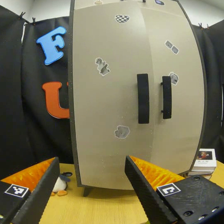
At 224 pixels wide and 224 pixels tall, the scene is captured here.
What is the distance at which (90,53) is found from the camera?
0.280m

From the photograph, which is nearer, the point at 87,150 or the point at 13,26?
the point at 87,150

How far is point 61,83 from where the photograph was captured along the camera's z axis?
857mm

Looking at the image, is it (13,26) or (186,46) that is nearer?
(186,46)

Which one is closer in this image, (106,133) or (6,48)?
(106,133)

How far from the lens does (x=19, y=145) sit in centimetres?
76.2

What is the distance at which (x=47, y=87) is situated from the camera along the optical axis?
848mm

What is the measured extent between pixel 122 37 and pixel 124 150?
30.3 cm

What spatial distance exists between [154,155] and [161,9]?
475 mm

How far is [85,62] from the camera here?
0.930ft

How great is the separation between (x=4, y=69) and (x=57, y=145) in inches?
29.35

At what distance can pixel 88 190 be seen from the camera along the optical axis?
420mm

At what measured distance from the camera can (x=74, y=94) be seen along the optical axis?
29.5cm

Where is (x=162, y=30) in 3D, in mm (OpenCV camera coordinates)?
(147, -237, 275)

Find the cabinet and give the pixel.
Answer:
(136, 90)

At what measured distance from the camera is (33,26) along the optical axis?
0.728m

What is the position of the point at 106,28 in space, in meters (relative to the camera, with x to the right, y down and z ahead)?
(-0.006, -0.235, 0.269)

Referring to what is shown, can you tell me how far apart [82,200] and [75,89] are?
429mm
